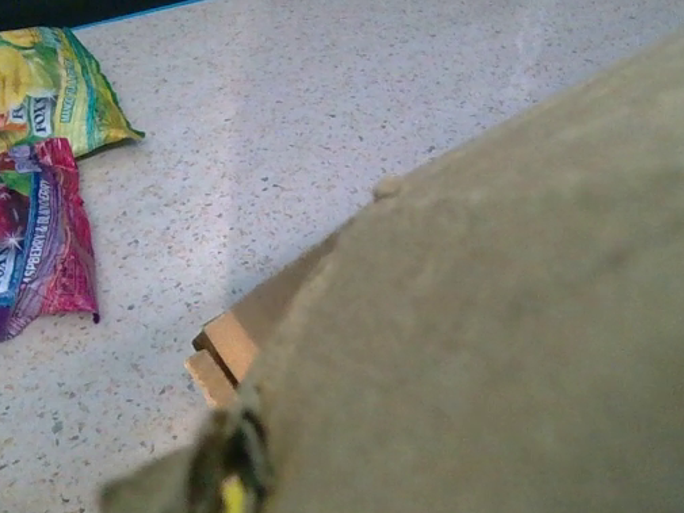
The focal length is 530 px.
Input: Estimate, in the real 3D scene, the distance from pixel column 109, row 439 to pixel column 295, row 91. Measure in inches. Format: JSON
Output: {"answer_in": 10.5}
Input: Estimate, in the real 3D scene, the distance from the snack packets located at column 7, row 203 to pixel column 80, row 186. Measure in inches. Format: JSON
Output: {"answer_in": 2.4}
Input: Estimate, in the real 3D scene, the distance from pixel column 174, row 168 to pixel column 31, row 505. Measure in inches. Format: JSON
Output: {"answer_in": 7.8}
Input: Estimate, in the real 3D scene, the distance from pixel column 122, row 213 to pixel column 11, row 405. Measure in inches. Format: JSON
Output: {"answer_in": 4.6}
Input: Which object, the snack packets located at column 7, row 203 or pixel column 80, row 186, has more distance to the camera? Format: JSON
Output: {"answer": "pixel column 80, row 186"}
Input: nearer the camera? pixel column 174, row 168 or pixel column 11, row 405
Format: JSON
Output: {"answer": "pixel column 11, row 405"}
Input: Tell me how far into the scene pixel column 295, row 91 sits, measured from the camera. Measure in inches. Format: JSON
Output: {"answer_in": 15.3}
